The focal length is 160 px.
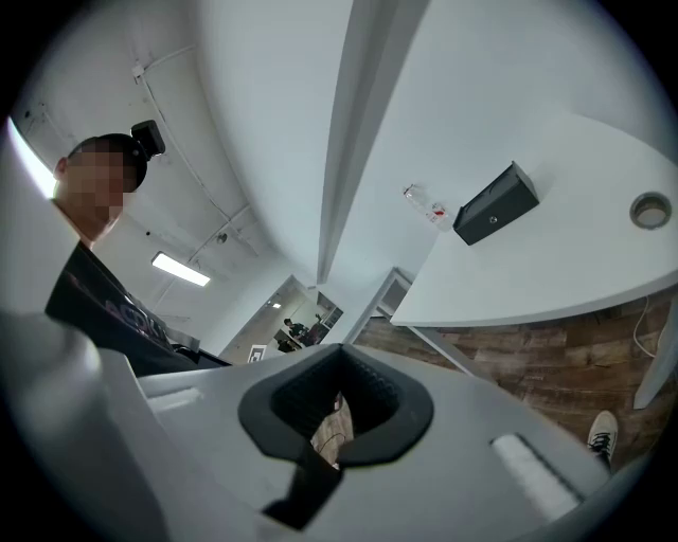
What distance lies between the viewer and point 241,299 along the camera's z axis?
324.3 centimetres

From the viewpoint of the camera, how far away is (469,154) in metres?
0.437

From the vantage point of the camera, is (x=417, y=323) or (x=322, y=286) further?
(x=322, y=286)

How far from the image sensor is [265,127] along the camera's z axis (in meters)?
0.807

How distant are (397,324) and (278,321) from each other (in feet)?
14.454

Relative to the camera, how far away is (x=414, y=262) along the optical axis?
3.727ft

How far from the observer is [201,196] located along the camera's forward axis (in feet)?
5.338

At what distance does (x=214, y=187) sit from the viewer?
1693 mm

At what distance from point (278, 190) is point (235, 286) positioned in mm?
2894

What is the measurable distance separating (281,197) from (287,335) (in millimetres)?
3874

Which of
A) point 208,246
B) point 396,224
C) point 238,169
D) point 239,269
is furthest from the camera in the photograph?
point 239,269

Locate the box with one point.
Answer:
[497,202]

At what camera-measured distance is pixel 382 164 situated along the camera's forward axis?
73.4cm

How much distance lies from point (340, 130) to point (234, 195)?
2197mm

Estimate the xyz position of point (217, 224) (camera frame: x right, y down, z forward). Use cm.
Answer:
(-199.3, -69.6, 216.8)

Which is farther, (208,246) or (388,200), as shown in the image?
(208,246)

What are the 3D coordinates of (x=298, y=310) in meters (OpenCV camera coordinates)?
(-1.235, 1.230, 4.436)

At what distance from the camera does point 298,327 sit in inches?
161.63
